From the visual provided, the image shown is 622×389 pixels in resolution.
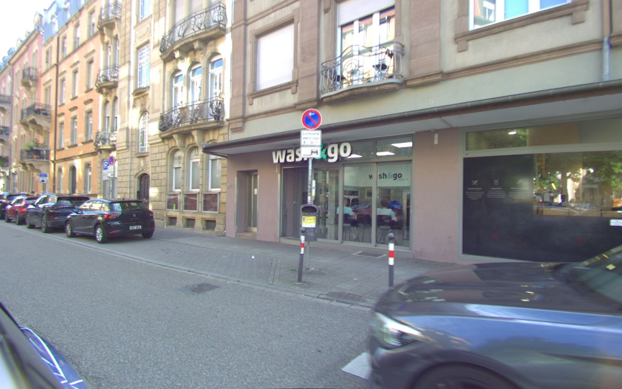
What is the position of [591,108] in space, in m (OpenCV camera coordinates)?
(5.07, -1.47, 5.74)

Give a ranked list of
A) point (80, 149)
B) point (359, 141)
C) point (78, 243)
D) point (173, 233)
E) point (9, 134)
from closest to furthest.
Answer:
point (359, 141)
point (78, 243)
point (173, 233)
point (80, 149)
point (9, 134)

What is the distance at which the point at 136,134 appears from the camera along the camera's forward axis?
17.5 meters

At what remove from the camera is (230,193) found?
11944 mm

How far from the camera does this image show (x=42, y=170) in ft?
84.5

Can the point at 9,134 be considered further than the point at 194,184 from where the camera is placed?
Yes

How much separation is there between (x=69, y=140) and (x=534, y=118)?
92.4 feet

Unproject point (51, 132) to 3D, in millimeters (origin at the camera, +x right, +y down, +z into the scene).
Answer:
(-20523, -4778, 26084)

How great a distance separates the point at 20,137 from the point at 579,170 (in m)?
44.4

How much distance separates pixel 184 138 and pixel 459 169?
37.1 ft

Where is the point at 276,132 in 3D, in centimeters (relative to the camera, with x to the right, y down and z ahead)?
(-82, -162, 888)

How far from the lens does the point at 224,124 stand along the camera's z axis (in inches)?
490

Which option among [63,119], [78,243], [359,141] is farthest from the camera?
[63,119]

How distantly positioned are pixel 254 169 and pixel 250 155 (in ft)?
1.73

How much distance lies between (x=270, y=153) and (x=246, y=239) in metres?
3.03

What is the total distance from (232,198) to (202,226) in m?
2.29

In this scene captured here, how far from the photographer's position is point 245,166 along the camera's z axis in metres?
11.5

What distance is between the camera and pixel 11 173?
35.3 metres

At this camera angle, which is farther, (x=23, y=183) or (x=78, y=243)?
(x=23, y=183)

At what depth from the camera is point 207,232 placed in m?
12.9

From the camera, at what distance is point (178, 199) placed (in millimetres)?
14361

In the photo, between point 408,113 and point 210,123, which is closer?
point 408,113

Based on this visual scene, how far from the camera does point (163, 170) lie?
49.9ft
